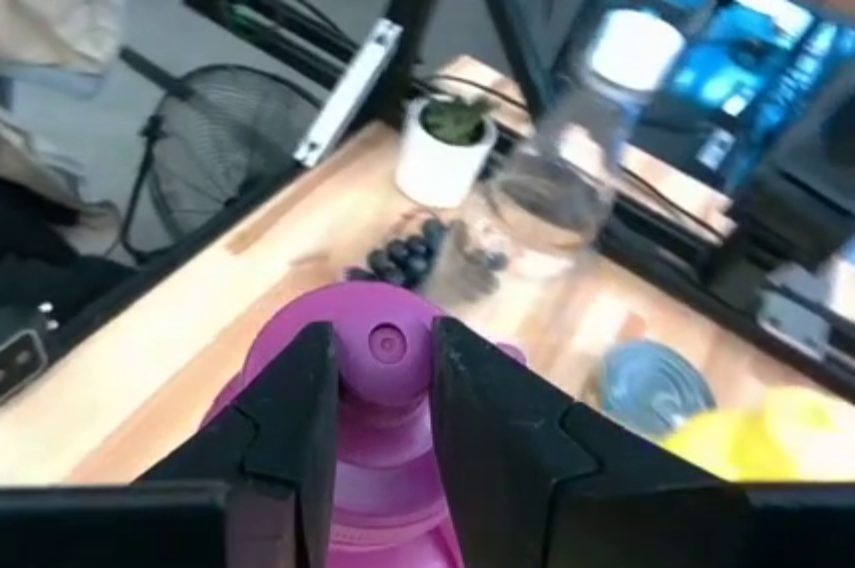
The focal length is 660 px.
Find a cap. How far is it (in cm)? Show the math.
Pixel: (637, 47)
Opposite edges: (616, 85), (652, 14)
Size in pixels = sqrt((652 - 616)**2 + (85 - 14)**2) = 80 px
True size ~ 3.5 cm
Distance = focal length * true size / size in pixels = 660 * 3.5 / 80 = 28.9 cm
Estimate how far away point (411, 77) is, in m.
0.643
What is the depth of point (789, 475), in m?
0.283
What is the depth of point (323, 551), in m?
0.084
